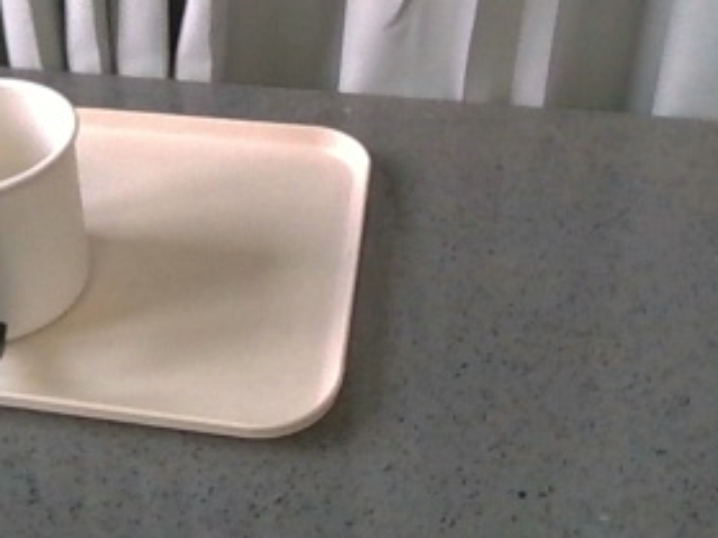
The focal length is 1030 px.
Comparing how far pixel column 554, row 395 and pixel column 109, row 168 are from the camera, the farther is pixel column 109, row 168.
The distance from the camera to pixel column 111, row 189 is 55 cm.
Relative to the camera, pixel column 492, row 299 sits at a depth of 50 cm.
